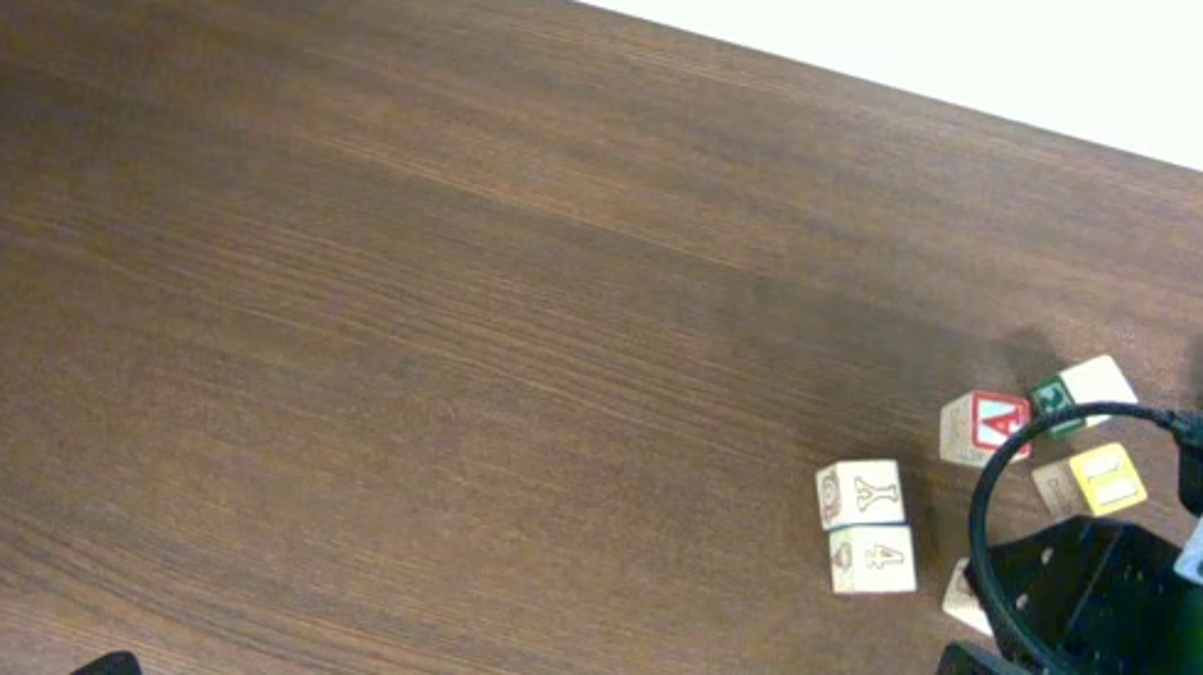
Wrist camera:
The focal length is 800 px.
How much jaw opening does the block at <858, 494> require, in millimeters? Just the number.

38

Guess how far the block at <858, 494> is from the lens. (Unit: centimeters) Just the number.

38.4

